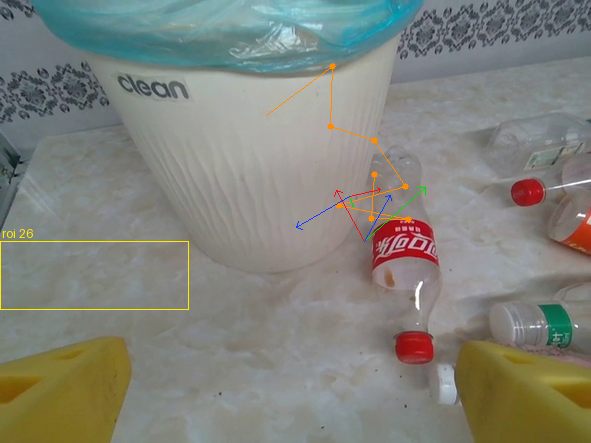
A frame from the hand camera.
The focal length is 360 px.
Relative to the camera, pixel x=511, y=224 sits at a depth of 41.5 cm.
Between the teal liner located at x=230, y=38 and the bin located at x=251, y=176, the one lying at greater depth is the bin.
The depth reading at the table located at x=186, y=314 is 37.1 cm.
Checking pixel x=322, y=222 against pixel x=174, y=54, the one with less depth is pixel x=174, y=54.
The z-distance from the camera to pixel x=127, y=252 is 42.4 cm.
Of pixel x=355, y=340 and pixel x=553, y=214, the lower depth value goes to pixel x=355, y=340.
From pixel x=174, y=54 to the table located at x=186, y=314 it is 26.5 cm.
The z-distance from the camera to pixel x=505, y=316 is 30.6 cm.
